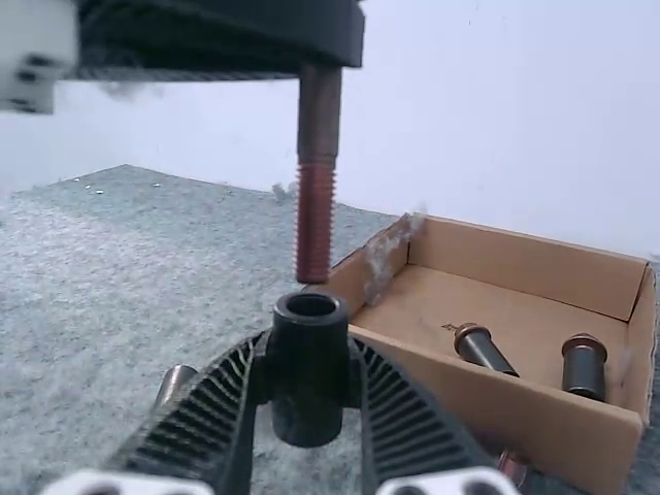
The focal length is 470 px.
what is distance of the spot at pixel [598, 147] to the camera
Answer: 0.380 m
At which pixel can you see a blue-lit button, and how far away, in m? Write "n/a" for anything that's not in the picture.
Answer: n/a
